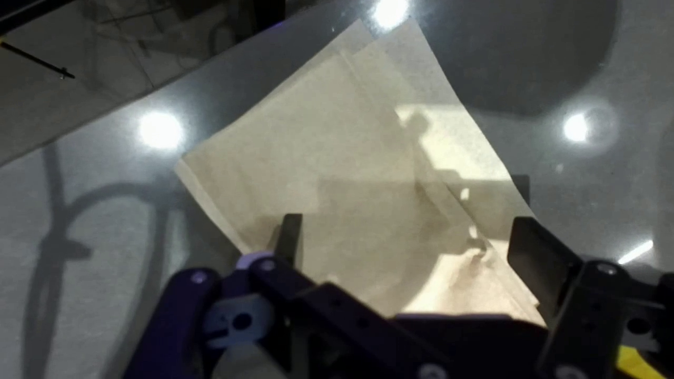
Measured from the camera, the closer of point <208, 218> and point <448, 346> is point <448, 346>.
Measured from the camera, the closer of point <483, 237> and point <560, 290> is point <560, 290>.
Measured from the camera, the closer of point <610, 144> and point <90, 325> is point <90, 325>.
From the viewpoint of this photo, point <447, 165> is 19 centimeters away.
